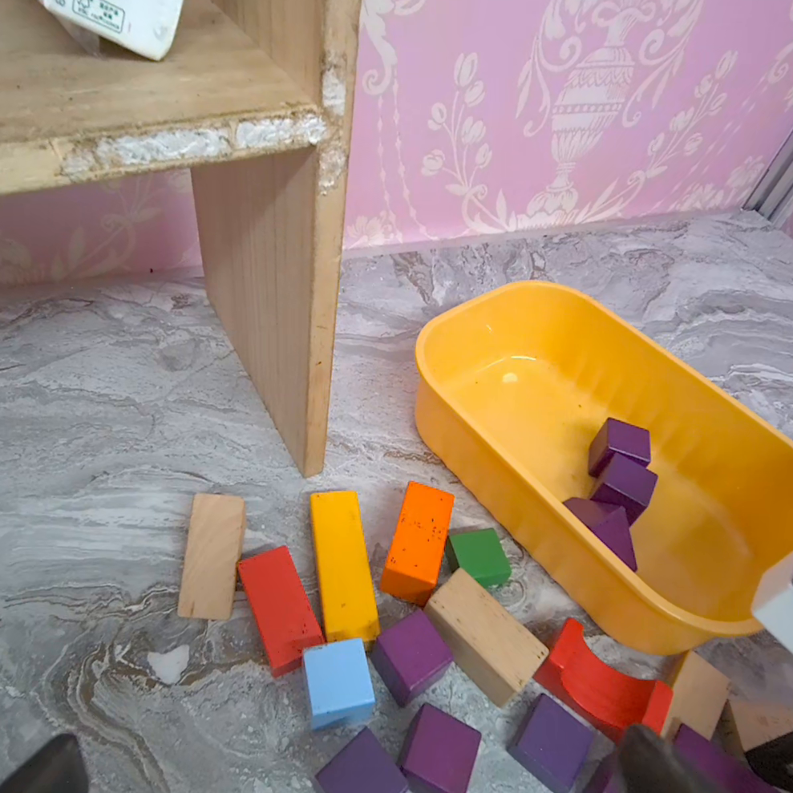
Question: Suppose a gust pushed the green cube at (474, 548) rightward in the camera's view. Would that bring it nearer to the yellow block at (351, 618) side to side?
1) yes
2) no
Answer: 2)

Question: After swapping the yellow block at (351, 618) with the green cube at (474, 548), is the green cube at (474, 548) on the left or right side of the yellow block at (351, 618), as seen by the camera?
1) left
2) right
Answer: 1)

